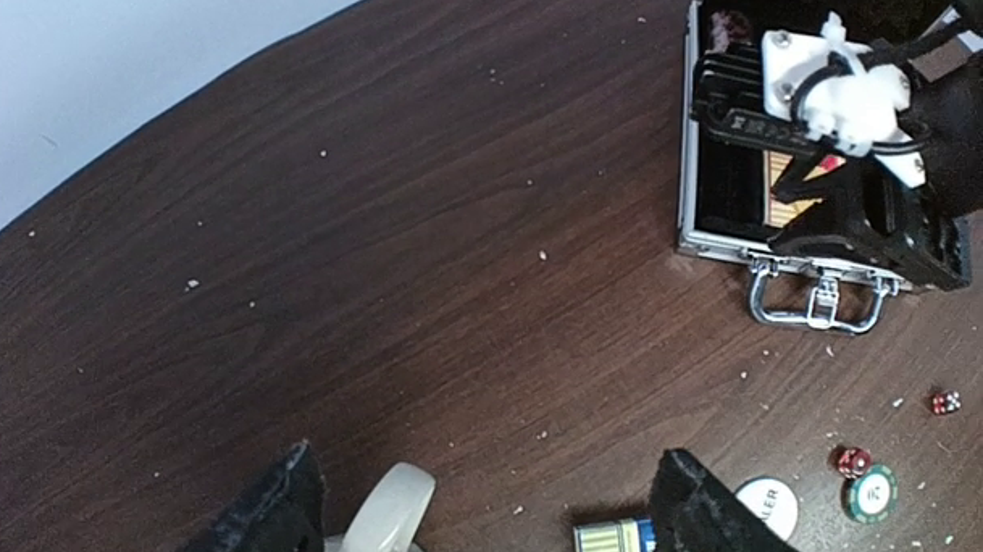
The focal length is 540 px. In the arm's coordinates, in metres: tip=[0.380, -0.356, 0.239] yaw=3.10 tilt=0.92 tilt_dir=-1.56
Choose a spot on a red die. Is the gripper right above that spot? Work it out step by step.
Red die: pixel (856, 459)
Going straight down, the gripper lands at: (512, 472)
Offset right in the picture: about 0.223 m
Offset up in the picture: about -0.017 m, after correcting for the viewing angle (in raw pixels, the point is above the landing spot)
Picture right, in the arm's axes = (cos(yaw), sin(yaw)) = (cos(3.10), sin(3.10)) = (-0.999, 0.042)
Picture up, in the arm's axes = (-sin(yaw), cos(yaw)) = (-0.042, -0.999)
Move = offset right * picture right + offset up * picture up = 0.223 * (-0.999, 0.042) + (-0.017) * (-0.042, -0.999) = (-0.222, 0.026) m
New position = tip + move = (0.380, -0.356) + (-0.222, 0.026) = (0.158, -0.330) m
Length of the move = sqrt((-0.222)^2 + 0.026^2) = 0.224 m
Lined up (within 0.02 m)? 0.224 >= 0.02, so no
